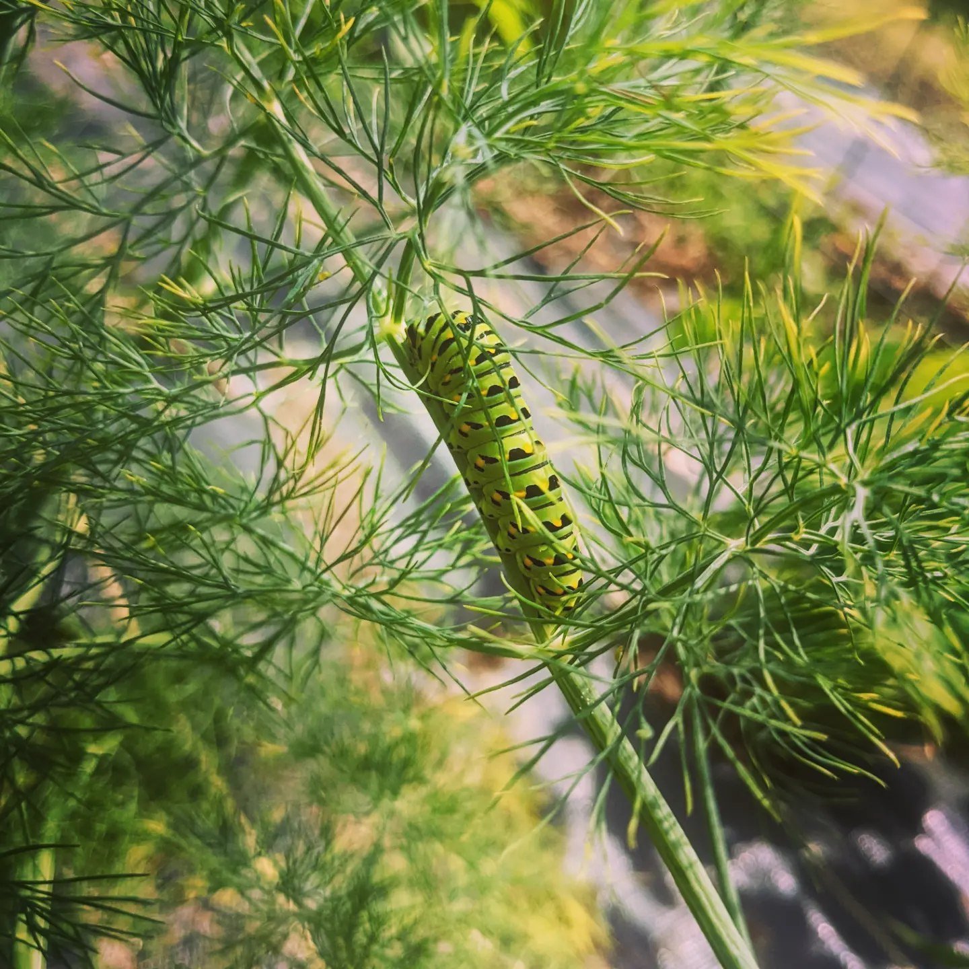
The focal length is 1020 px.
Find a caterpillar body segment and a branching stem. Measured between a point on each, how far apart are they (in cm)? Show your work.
Caterpillar body segment: at (499, 453), depth ≈ 12.4 cm
Branching stem: at (565, 679), depth ≈ 12.8 cm
Offset across the image ≈ 3.0 cm
Depth offset = 12.8 - 12.4 = 0.4 cm
Total distance = √(offset across the image² + depth offset²) = √(3.0² + 0.4²) = 3.0 cm
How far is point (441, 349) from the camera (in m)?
0.12
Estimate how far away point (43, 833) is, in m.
0.17
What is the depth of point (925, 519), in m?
0.13
